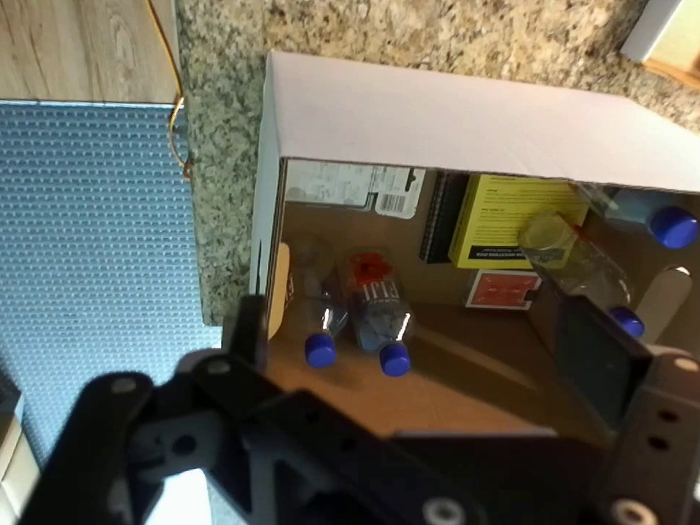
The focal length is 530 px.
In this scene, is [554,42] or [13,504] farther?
[13,504]

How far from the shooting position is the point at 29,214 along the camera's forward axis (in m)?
1.49

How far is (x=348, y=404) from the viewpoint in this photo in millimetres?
571

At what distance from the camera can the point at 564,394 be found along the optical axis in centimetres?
64.4

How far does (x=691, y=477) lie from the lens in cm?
7.9

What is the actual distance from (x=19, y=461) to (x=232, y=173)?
1.85 metres

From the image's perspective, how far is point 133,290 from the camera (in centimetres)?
169.9

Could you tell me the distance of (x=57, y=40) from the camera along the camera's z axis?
4.049 ft

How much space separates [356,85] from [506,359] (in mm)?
399

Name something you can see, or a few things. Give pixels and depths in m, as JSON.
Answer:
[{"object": "speckled grey-brown stone-look table", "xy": [348, 29], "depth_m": 0.526}]

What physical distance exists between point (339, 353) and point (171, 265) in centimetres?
116.9

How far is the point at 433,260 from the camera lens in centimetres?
69.1

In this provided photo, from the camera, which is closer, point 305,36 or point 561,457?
point 561,457

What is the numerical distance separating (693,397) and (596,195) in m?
0.42

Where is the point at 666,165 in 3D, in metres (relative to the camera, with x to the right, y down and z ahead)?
(0.233, -0.072, 0.413)

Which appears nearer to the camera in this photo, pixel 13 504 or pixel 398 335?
pixel 398 335

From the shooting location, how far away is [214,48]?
1.694 feet

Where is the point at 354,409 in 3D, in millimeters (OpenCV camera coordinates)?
(4, 156, 567)
